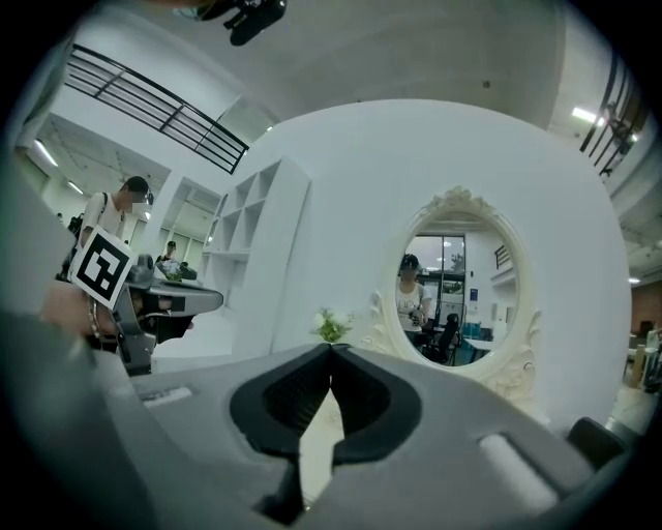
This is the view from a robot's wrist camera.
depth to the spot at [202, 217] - 125 inches
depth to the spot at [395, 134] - 31 inches
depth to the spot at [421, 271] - 22 inches
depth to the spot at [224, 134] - 87 inches
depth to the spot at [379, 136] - 33 inches
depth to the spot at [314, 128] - 51 inches
